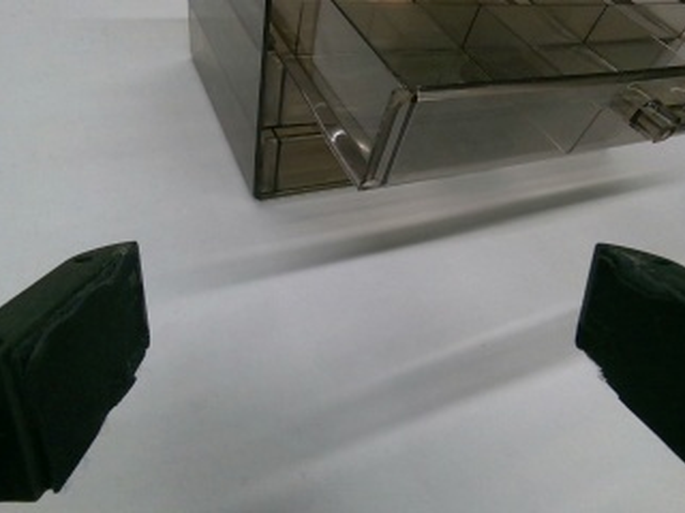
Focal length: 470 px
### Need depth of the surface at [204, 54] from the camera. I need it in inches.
Approximately 9.6 in.

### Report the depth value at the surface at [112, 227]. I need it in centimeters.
Approximately 18.4 cm.

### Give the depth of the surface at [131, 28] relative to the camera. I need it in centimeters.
Approximately 28.9 cm.

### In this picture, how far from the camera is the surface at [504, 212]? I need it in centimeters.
Approximately 23.9 cm.

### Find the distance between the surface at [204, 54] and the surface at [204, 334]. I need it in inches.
Approximately 6.3 in.

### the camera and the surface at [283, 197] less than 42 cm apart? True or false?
True.

